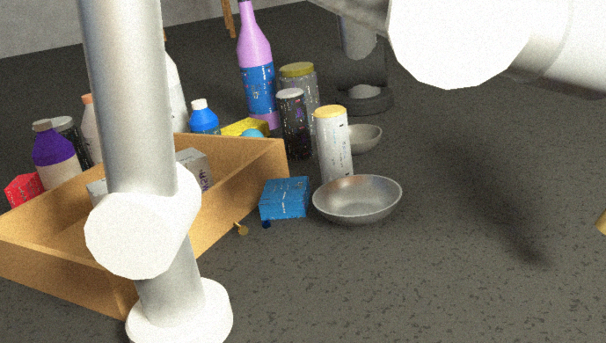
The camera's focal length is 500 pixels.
Tell me the distance between the camera and the can @ column 295, row 124. Use inches.
=> 36.0
How far away from the viewer does the bowl @ column 357, row 199 sit (inches)?
=> 30.4
If I drew a straight line from the bowl @ column 357, row 199 to the bottle @ column 256, row 66, how long would it be (inches)?
=> 17.9
Given the spot at pixel column 68, row 251 and the bottle @ column 256, row 66, return the one closer to the camera.
=> spot at pixel column 68, row 251
Let me know the depth of the spot at pixel column 442, row 312. Use inches.
=> 20.9
Is the spot at pixel column 148, row 249 at a shallower depth than the spot at pixel column 308, row 192? Write 1 for yes and 0 for no.
=> 1
How far does the spot at pixel column 6, row 189 lie from the point of view of this shot (inches)?
=> 32.3
distance from camera to the spot at pixel column 87, row 172 (inches)?
=> 33.7
